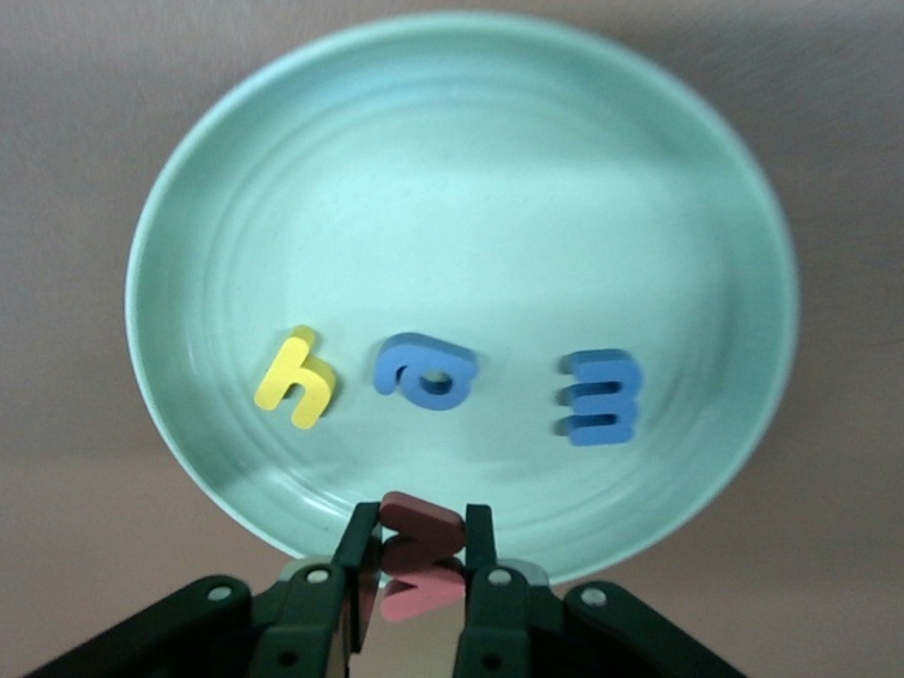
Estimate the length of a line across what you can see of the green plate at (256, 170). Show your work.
Real span ≈ 18.8 cm
Edge pixels: (130, 258), (797, 328)
Apparent span = √((797 − 130)² + (328 − 258)²) = 671 px
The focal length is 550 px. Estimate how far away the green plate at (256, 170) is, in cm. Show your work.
Depth = focal length × real span ÷ apparent span = 550 × 18.8 ÷ 671 = 15.4 cm
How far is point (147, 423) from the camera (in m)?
0.213
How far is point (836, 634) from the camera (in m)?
0.273
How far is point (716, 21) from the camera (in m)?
0.145
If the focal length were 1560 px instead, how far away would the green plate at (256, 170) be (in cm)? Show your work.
Depth = focal length × real span ÷ apparent span = 1560 × 18.8 ÷ 671 = 43.7 cm
